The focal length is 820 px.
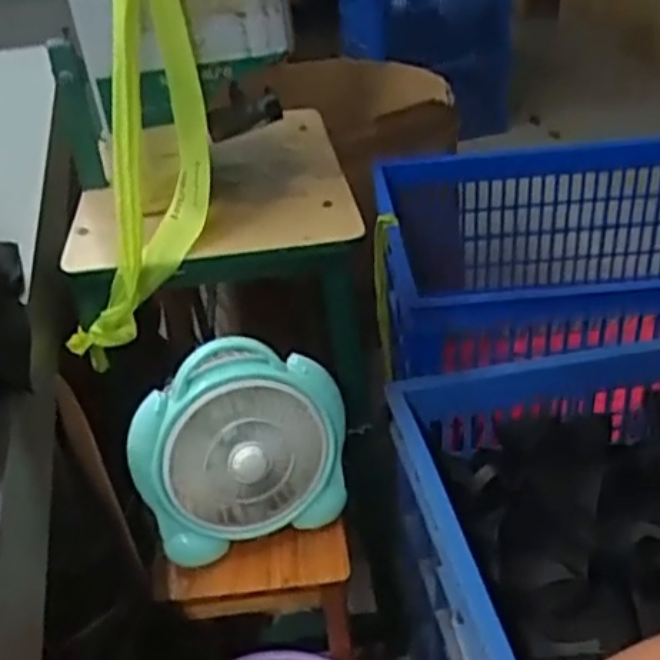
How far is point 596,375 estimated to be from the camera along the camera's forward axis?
44.41 inches

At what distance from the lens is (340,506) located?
3.098 ft

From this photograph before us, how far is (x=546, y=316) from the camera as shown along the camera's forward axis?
4.181 feet

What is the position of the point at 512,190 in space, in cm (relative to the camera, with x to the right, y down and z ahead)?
(39.4, -30.1, 177.3)

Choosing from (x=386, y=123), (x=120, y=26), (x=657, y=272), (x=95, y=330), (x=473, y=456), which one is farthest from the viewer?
(x=657, y=272)

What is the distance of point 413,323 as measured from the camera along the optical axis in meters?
1.28

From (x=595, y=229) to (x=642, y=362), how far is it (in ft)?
2.58

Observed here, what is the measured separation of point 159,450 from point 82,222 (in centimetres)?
29.7

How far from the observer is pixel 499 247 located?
1789 millimetres

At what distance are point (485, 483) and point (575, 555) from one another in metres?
0.13

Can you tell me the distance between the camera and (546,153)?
64.82 inches

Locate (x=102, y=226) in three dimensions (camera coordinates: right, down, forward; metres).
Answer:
(-0.263, -0.119, 0.947)

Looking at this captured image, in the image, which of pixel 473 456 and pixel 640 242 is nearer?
pixel 473 456

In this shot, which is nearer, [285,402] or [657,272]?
[285,402]

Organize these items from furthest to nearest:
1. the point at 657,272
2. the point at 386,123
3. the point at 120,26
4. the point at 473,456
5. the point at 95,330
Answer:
the point at 657,272 → the point at 386,123 → the point at 473,456 → the point at 95,330 → the point at 120,26

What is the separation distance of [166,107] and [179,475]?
0.41 m

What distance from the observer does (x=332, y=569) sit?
0.91m

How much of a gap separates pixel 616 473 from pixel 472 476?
17.5cm

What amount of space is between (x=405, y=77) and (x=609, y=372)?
856mm

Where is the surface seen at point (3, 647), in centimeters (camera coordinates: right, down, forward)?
(-23.1, 22.5, 57.5)

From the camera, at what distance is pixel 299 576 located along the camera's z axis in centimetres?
89.7

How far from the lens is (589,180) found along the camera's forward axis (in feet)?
5.88

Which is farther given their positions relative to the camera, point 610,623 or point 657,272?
point 657,272
